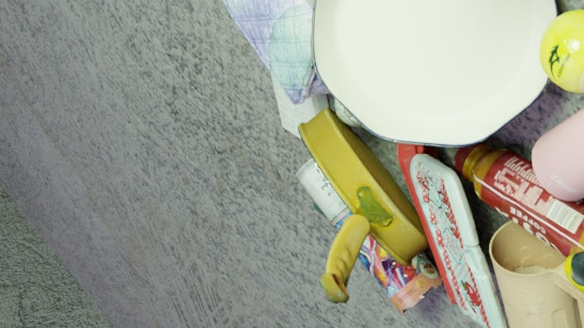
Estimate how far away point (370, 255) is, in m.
1.166
